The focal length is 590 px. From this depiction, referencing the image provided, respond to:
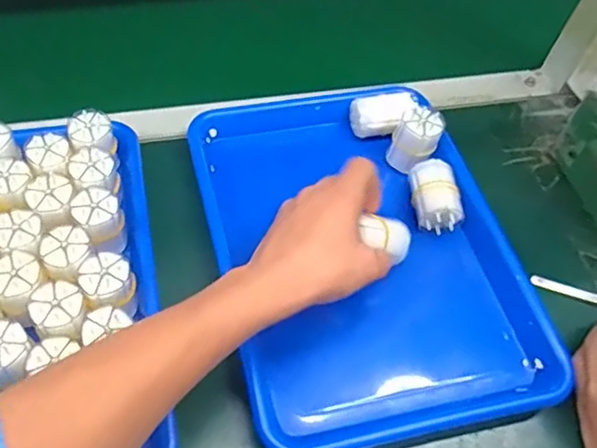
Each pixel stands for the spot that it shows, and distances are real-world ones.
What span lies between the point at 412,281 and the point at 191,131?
9.89 inches

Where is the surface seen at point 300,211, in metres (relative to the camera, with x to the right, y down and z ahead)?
(0.000, -0.009, 0.431)

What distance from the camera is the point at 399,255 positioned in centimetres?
49.4

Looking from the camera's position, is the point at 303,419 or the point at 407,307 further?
the point at 407,307

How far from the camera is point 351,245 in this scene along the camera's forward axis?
0.418 m

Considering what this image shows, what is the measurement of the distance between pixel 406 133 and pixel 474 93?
0.160 meters

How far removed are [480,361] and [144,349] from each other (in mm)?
305

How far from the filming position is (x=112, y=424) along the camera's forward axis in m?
0.307

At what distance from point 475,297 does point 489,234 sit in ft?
0.185

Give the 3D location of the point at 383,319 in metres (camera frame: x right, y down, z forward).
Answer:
(0.075, 0.086, 0.550)

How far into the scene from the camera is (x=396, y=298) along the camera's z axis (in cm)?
55.1

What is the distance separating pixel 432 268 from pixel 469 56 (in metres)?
0.389

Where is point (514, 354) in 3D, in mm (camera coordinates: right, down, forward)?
(174, 106, 510)

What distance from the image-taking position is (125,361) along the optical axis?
0.325m

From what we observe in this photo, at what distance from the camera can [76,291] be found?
422 mm

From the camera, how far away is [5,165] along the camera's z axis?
47.2cm

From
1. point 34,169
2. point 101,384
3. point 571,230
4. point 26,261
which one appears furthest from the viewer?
point 571,230

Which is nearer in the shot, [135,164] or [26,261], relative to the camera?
[26,261]

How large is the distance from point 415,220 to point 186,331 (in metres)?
0.277

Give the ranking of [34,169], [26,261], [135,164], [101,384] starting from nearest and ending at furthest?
1. [101,384]
2. [26,261]
3. [34,169]
4. [135,164]

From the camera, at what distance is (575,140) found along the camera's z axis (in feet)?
2.159

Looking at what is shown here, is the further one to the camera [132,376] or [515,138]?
[515,138]

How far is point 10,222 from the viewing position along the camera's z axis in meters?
0.442
